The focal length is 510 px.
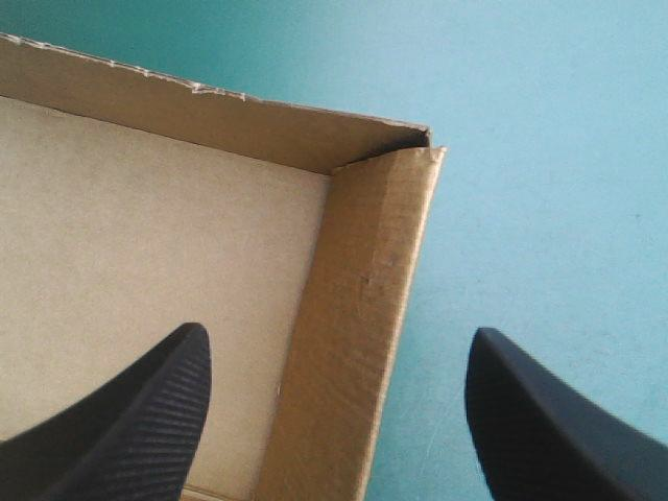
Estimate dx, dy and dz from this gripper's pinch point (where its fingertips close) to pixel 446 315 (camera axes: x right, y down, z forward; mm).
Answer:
(59, 15, 151)

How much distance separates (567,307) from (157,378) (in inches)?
9.41

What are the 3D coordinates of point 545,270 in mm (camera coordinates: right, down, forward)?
(113, 24, 275)

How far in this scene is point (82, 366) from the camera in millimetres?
268

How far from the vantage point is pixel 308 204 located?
0.276 m

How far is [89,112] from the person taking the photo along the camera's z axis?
0.861ft

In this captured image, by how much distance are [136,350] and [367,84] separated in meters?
0.188

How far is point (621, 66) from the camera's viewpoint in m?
0.285

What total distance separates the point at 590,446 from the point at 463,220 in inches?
8.24

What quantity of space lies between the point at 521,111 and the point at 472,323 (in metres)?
0.118

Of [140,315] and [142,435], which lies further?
[140,315]

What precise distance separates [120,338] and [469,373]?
20.8 cm

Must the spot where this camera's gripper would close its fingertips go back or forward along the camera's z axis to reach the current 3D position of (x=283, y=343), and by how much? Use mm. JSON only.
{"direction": "forward", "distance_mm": 148}

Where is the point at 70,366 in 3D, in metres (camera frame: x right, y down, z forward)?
(-0.135, 0.072, 0.268)

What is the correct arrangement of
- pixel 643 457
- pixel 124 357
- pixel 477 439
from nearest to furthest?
1. pixel 643 457
2. pixel 477 439
3. pixel 124 357

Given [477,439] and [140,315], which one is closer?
[477,439]

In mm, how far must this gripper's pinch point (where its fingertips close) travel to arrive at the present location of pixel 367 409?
60

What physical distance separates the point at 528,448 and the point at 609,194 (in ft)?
0.749

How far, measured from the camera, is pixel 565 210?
0.912 feet

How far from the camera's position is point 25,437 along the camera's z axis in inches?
2.88

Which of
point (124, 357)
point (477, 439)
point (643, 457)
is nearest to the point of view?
point (643, 457)

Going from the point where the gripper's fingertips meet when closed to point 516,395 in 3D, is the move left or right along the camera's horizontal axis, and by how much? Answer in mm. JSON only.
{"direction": "right", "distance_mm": 32}

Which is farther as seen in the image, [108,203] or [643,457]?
[108,203]

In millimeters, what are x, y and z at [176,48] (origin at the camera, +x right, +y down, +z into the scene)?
(-86, -98, 286)

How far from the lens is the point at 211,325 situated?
27.1 cm

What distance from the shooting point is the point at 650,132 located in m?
0.282

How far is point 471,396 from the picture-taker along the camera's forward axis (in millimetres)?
117
